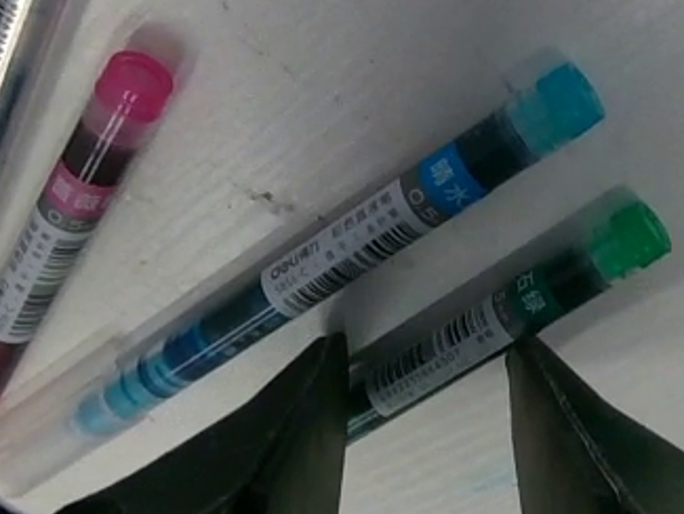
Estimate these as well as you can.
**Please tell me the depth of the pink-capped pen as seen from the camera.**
Approximately 135 mm.

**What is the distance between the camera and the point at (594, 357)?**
Approximately 148 mm.

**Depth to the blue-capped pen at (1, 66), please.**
Approximately 115 mm.

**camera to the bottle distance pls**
Not found.

